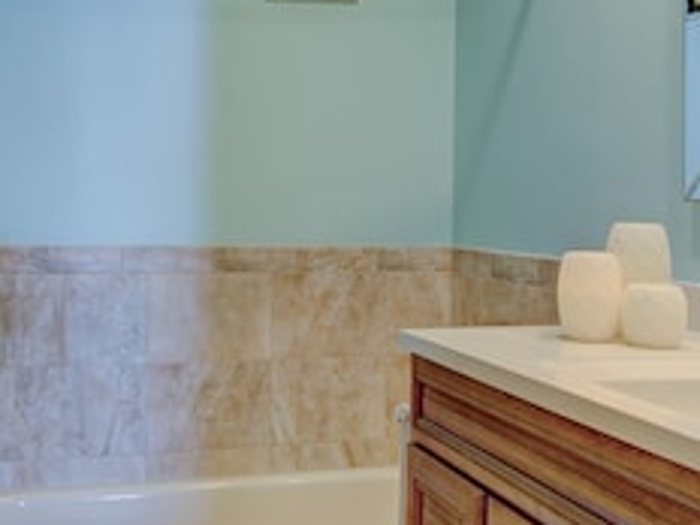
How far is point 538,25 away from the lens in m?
2.11

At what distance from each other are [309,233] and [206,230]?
30cm

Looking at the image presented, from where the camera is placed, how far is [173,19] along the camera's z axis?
2.26 m

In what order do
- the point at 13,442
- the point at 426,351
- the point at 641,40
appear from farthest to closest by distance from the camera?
the point at 13,442 → the point at 641,40 → the point at 426,351

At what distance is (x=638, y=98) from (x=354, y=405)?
1.20m

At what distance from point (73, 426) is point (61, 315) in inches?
11.8

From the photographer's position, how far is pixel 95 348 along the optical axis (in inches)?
88.9

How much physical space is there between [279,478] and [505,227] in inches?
36.4

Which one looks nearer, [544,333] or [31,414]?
[544,333]

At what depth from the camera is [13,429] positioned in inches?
86.8

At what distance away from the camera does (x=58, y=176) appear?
86.6 inches

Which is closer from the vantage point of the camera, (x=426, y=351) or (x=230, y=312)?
(x=426, y=351)

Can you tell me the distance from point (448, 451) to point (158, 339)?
3.78 ft

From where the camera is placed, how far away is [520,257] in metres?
2.19

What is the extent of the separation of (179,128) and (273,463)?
38.4 inches

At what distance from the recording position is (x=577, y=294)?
1.55 m

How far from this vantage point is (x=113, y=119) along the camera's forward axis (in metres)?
2.23

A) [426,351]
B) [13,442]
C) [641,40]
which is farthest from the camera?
[13,442]

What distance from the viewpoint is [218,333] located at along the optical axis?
236cm

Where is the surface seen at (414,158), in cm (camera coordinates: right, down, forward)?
(18, -31, 253)

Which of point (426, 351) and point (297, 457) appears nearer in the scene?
point (426, 351)

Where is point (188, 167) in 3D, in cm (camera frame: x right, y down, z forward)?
(-45, -27, 231)

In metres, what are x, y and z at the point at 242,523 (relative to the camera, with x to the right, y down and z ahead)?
(-0.30, 0.70, 2.36)
